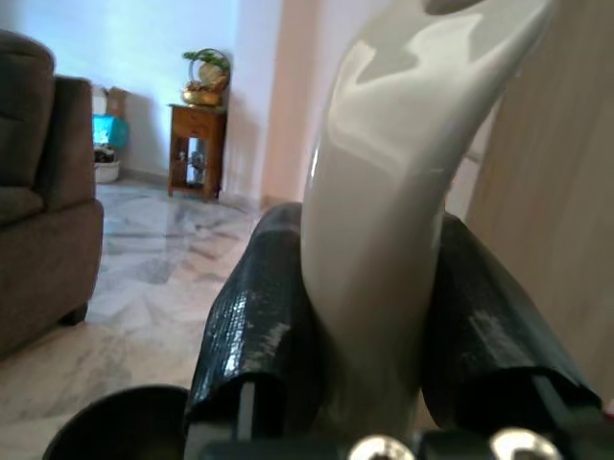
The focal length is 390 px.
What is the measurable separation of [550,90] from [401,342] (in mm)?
950

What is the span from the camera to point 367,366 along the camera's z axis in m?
0.06

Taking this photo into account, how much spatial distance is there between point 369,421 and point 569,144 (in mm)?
954

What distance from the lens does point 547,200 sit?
0.86 metres

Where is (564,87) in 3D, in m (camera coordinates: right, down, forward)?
(0.536, -0.282, 0.803)

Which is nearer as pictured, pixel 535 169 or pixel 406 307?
pixel 406 307

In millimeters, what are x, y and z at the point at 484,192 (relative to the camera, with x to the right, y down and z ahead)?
(406, -72, 880)

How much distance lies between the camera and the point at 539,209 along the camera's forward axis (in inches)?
34.04

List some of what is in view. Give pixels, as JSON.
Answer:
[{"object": "dustpan handle", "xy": [403, 182]}]

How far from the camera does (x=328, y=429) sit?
6.8 centimetres

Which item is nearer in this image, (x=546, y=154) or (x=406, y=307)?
(x=406, y=307)

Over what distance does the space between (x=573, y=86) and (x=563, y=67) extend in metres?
0.04

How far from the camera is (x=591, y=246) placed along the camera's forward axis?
0.86 metres

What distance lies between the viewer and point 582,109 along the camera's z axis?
2.636 feet

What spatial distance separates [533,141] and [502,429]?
91.2cm

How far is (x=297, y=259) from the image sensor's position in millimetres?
64

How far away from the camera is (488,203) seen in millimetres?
886
